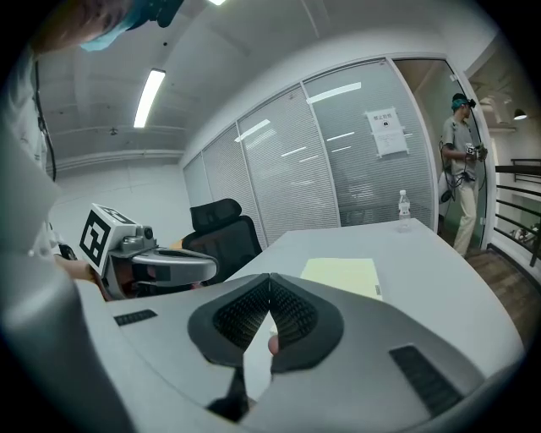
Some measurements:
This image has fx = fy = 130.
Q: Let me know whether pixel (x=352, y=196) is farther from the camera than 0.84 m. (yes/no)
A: Yes.
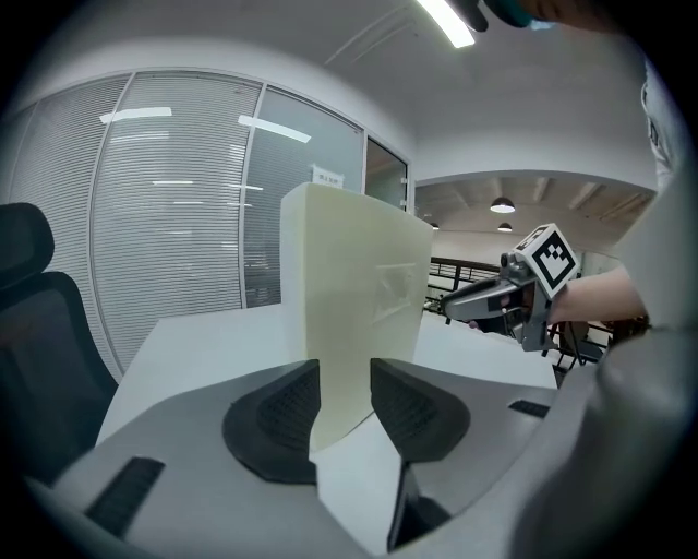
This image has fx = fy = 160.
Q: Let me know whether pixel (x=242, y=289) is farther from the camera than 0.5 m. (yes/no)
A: Yes.
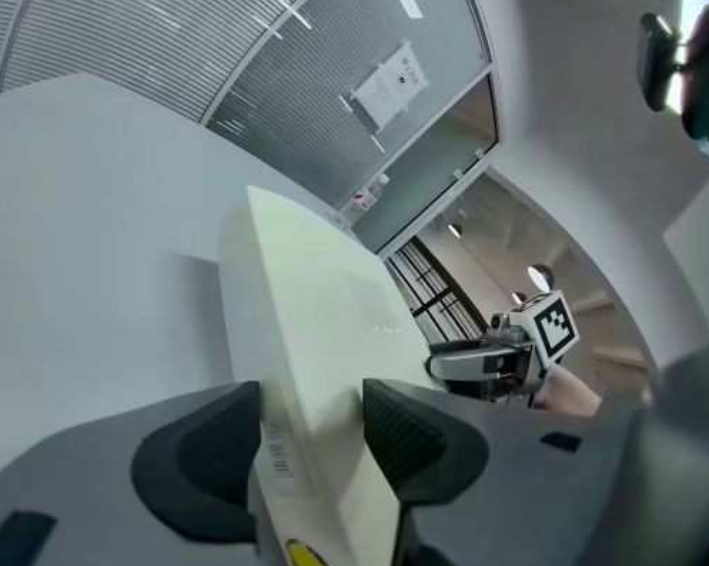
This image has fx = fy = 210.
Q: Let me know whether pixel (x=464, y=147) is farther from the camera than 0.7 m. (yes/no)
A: Yes.
